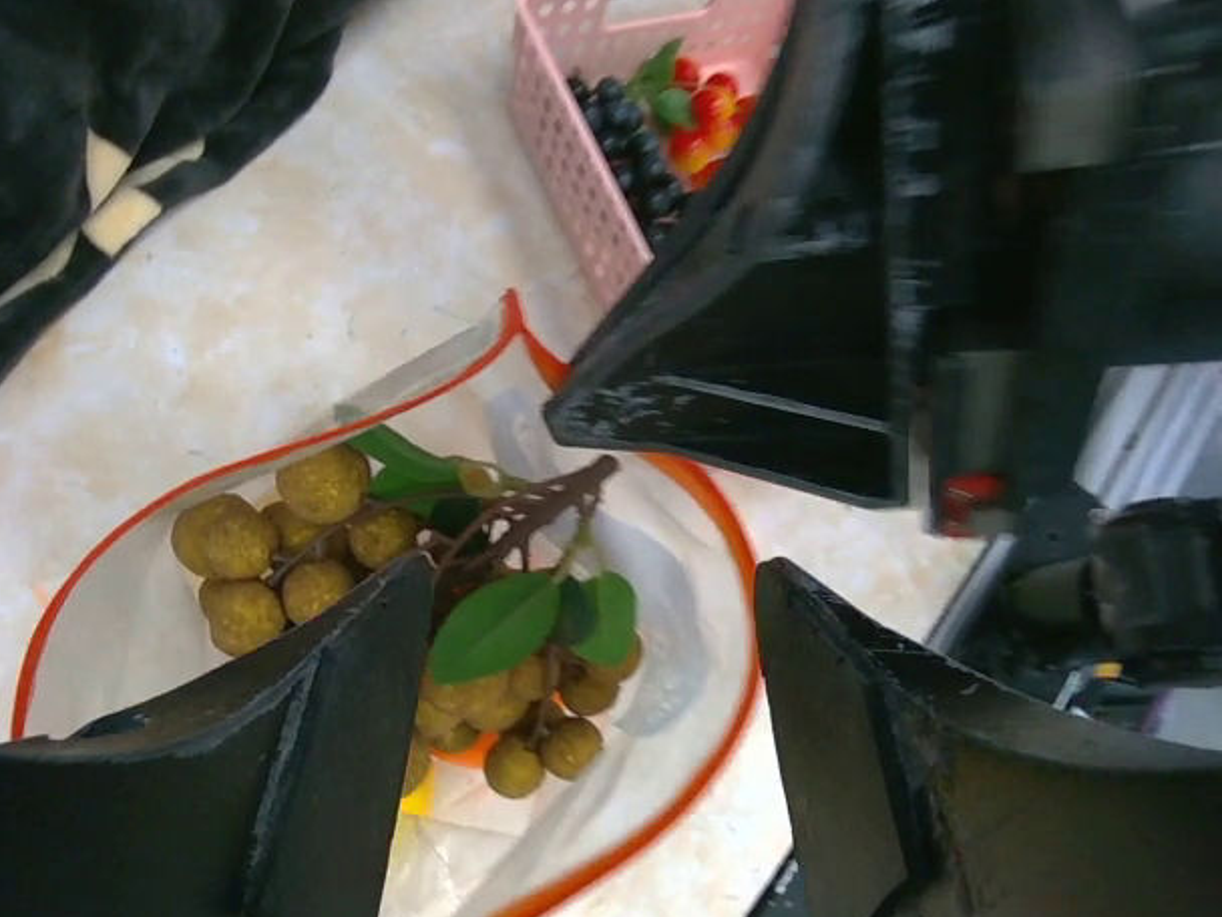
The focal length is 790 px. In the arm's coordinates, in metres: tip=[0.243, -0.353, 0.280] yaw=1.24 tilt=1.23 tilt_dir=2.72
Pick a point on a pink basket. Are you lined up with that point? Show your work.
Pink basket: pixel (567, 33)
Going straight down, the gripper lands at: (531, 639)
Error right in the picture ≈ 0.029 m
Error up in the picture ≈ 0.363 m
Picture right, in the arm's axes = (cos(yaw), sin(yaw)) = (cos(1.24), sin(1.24)) = (0.325, 0.946)
Picture up, in the arm's axes = (-sin(yaw), cos(yaw)) = (-0.946, 0.325)
Move = error right × picture right + error up × picture up = 0.029 × (0.325, 0.946) + 0.363 × (-0.946, 0.325) = (-0.334, 0.145) m
Target = tip + move = (0.243, -0.353) + (-0.334, 0.145) = (-0.091, -0.208) m
Distance to move = √((-0.334)² + 0.145²) = 0.364 m
Lined up (within 0.02 m)? 0.364 ≥ 0.02, so no
